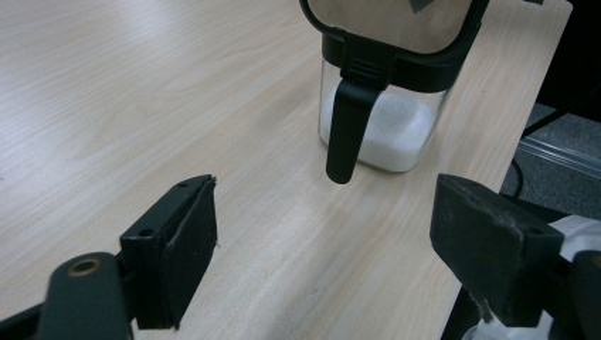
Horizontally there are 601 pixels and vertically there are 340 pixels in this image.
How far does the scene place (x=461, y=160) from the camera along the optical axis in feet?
0.701

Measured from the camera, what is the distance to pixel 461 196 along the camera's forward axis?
0.276ft

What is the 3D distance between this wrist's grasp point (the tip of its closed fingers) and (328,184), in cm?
8.8

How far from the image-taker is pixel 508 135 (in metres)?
0.231

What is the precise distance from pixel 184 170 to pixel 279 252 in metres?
0.089

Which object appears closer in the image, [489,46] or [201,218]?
[201,218]

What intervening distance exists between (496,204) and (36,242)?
0.223m

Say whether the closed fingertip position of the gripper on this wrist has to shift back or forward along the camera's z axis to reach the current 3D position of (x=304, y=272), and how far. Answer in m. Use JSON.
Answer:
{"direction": "forward", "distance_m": 0.049}

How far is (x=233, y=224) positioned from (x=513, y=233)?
14.5 centimetres

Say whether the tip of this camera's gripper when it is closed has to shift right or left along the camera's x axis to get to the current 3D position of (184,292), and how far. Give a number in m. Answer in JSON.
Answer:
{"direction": "left", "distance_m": 0.038}

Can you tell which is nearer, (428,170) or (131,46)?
(428,170)

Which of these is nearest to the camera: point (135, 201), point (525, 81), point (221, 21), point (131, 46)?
point (135, 201)

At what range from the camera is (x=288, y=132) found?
0.233 metres

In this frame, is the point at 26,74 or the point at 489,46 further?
the point at 489,46

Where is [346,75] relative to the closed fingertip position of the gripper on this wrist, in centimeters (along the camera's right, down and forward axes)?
(1.2, -5.2, 3.1)

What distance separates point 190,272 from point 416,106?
13.7cm

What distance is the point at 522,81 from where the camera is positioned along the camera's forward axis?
0.914 ft

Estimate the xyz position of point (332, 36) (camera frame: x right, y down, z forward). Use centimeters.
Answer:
(1.4, -6.0, 13.7)

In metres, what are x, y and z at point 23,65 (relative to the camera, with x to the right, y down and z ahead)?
(-0.264, -0.100, 0.292)

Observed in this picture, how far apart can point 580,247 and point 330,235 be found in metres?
0.258

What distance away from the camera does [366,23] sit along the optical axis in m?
0.123

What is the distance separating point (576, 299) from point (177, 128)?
0.780ft

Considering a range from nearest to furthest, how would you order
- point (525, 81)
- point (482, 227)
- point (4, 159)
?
point (482, 227), point (4, 159), point (525, 81)

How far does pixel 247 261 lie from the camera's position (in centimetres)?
16.7

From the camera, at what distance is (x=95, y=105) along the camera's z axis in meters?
0.254

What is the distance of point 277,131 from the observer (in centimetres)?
23.4

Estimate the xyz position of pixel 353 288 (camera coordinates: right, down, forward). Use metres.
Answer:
(0.027, 0.061, 0.158)
